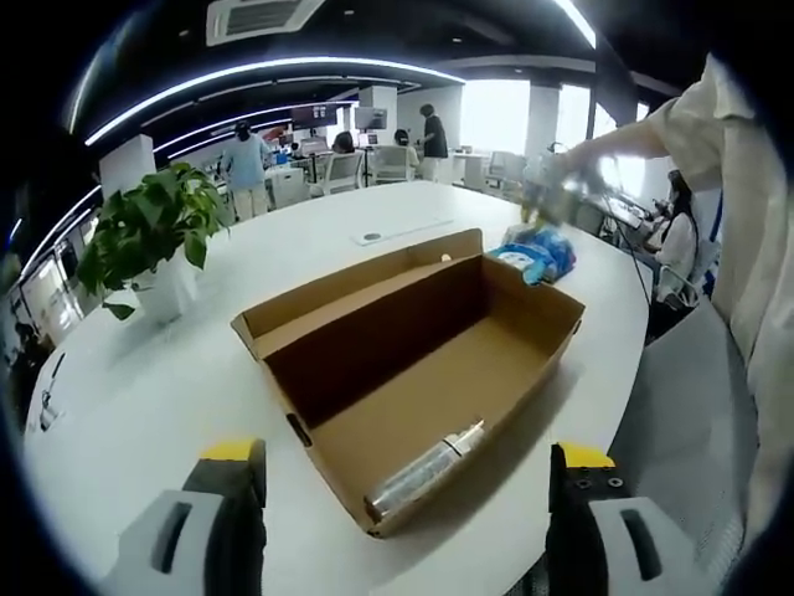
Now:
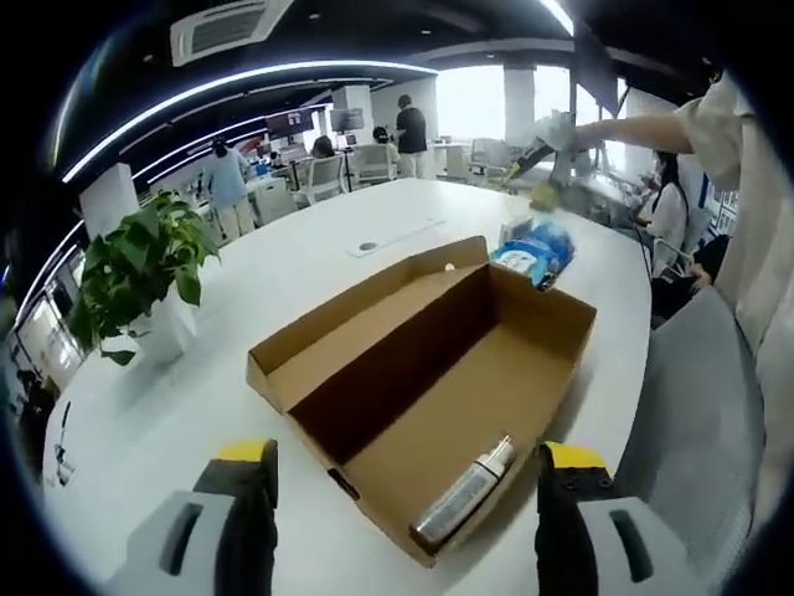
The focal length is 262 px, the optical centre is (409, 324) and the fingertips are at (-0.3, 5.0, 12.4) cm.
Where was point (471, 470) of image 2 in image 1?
[437, 449]
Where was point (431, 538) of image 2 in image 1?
[385, 512]
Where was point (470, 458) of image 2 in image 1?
[437, 437]
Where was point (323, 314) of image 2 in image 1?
[316, 289]
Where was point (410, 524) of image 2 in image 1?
[365, 496]
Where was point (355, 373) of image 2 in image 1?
[335, 337]
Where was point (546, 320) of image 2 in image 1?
[534, 315]
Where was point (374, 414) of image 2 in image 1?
[350, 383]
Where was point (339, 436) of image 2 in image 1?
[311, 398]
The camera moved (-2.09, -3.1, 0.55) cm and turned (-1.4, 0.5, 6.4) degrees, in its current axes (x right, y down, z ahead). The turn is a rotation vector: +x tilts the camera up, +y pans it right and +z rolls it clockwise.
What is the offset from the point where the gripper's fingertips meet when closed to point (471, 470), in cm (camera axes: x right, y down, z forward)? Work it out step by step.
In image 1: (437, 449)
Lens distortion: too large to triangulate
Depth by eye ≈ 19.1 cm
Right of the camera ≈ 5.1 cm
Down from the camera ≈ 12.2 cm
From the fingertips = (right, down, depth) − fingertips = (5.1, 12.2, 19.1) − (-0.3, 5.0, 12.4) = (5.4, 7.2, 6.7) cm
Would the fingertips close on that exact spot? no
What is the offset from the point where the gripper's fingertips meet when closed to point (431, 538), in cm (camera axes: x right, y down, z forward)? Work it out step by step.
In image 1: (385, 512)
Lens distortion: too large to triangulate
Depth by eye ≈ 15.0 cm
Right of the camera ≈ 1.6 cm
Down from the camera ≈ 16.3 cm
From the fingertips = (right, down, depth) − fingertips = (1.6, 16.3, 15.0) − (-0.3, 5.0, 12.4) = (1.9, 11.3, 2.6) cm
Would the fingertips close on that exact spot? no
